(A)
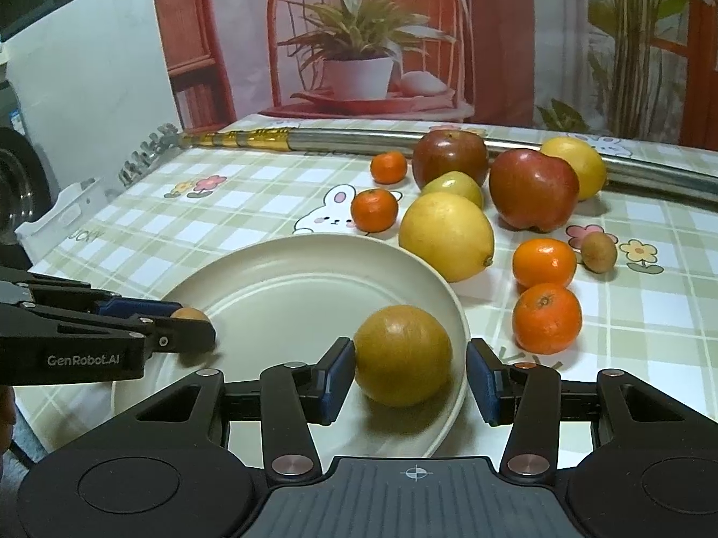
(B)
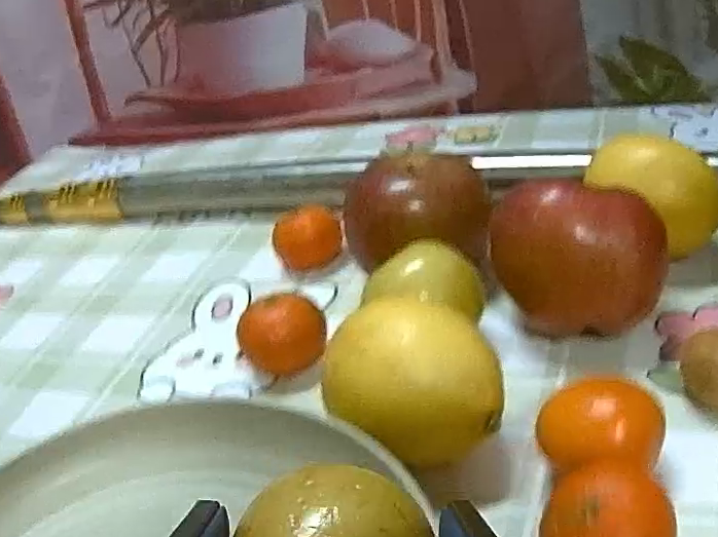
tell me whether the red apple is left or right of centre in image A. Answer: right
